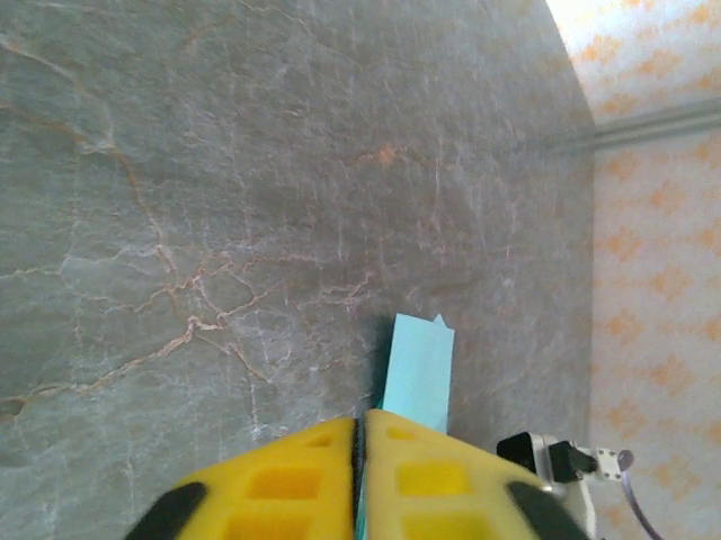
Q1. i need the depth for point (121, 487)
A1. 139 millimetres

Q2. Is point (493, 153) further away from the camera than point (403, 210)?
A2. Yes

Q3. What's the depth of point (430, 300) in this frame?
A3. 294 millimetres

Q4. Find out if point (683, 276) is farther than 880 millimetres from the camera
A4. No

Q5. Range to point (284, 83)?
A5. 199 millimetres

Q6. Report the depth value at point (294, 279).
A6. 200 millimetres

